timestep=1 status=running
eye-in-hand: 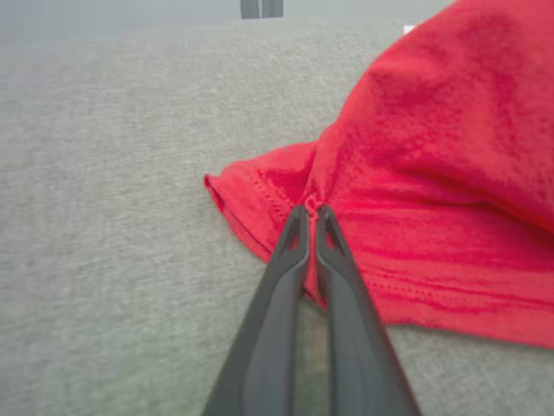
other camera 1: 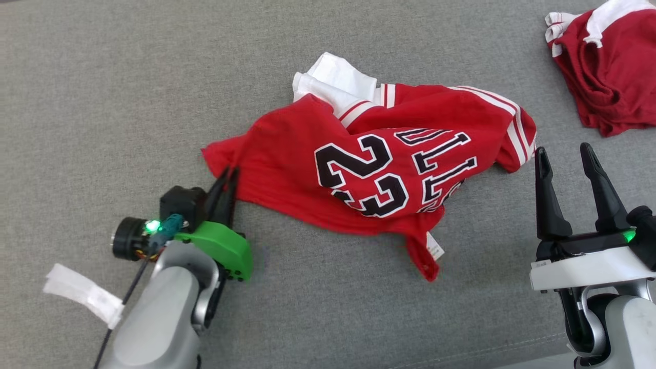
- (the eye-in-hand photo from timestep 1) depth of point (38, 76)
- About 17.2 cm.
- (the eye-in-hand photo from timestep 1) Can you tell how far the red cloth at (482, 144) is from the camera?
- The camera is 9.2 cm from the red cloth at (482, 144).
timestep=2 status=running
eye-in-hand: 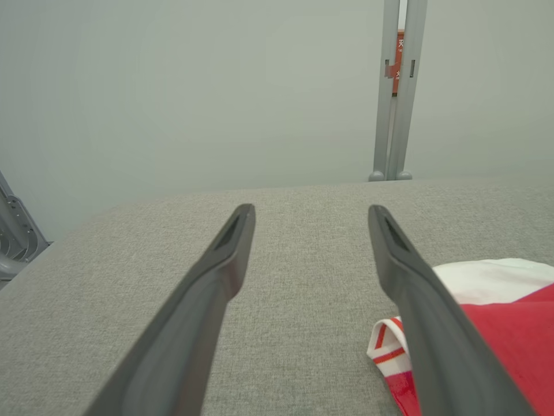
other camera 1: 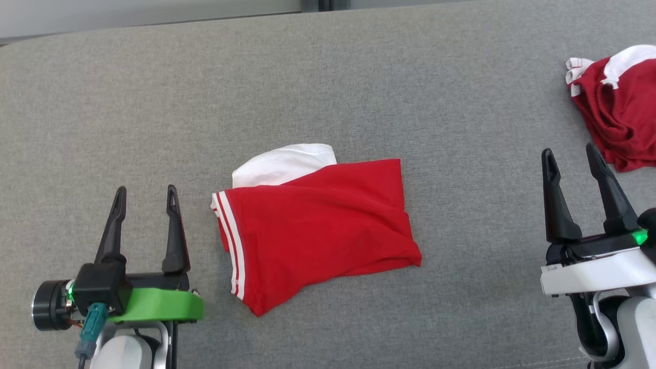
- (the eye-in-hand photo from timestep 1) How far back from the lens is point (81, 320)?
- 9.0 cm or so.
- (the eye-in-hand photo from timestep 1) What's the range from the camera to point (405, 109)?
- 9.9 cm from the camera.
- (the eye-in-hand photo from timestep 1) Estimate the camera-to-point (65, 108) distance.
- The camera is 15.0 cm from point (65, 108).
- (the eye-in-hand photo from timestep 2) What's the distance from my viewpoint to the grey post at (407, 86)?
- 59.0 cm, roughly.
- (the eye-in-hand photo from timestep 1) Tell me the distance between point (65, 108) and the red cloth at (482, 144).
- That's roughly 19.2 cm.
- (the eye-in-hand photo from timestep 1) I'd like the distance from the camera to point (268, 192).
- Somewhere near 10.9 cm.
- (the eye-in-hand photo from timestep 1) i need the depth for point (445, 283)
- That's 9.1 cm.
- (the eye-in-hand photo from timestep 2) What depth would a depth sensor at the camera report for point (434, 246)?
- The camera is 26.2 cm from point (434, 246).
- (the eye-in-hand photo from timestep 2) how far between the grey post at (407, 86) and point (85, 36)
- Around 69.0 cm, point to point.
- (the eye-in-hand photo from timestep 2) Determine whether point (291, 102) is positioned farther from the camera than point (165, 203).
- Yes.
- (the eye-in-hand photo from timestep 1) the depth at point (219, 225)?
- Close to 10.9 cm.
